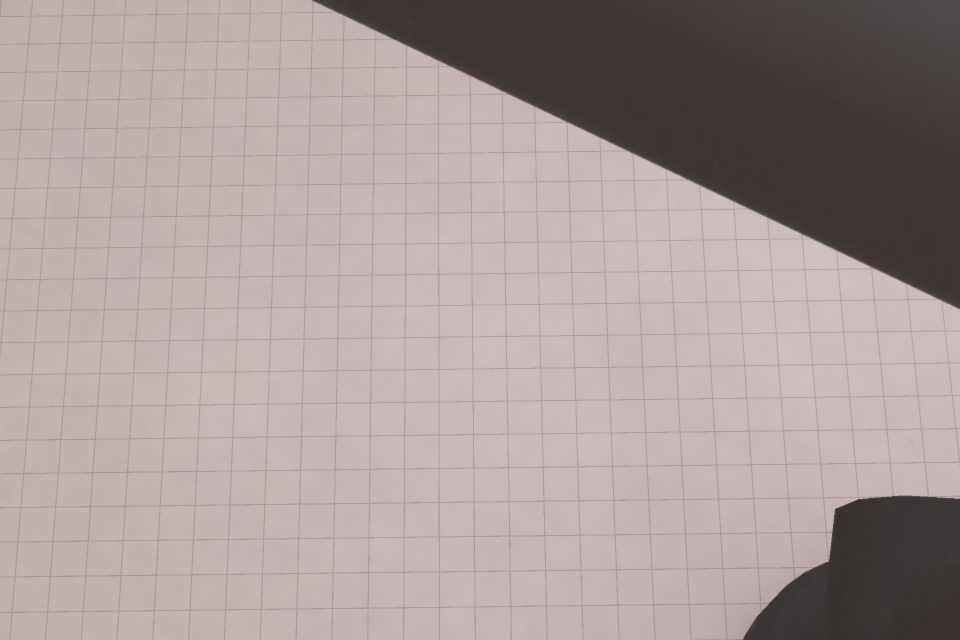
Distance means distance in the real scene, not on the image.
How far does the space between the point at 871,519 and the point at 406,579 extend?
181 millimetres

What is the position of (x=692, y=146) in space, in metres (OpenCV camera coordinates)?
(0.034, -0.028, 0.261)

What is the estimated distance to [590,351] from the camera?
58.5 centimetres

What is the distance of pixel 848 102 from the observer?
0.24 meters

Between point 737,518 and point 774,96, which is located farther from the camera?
point 737,518

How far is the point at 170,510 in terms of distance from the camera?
0.57 metres

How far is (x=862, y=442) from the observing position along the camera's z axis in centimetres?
57.3

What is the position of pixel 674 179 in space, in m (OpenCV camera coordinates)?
(0.072, -0.052, 0.607)

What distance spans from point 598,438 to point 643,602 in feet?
0.19

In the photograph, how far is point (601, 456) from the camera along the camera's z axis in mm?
572

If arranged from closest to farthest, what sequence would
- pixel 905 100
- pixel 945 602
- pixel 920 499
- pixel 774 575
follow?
pixel 905 100 < pixel 945 602 < pixel 920 499 < pixel 774 575

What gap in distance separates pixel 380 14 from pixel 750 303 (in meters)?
0.33

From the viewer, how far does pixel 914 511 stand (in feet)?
1.41

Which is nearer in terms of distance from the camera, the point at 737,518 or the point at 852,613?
the point at 852,613

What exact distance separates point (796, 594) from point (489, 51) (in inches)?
11.64

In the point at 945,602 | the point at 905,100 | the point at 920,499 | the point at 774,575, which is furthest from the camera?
the point at 774,575

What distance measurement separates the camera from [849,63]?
0.24 meters

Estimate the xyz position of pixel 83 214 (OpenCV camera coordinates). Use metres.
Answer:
(-0.146, -0.039, 0.604)

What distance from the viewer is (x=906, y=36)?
0.783 ft

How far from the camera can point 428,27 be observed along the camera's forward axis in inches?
11.05

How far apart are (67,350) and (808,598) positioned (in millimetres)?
271
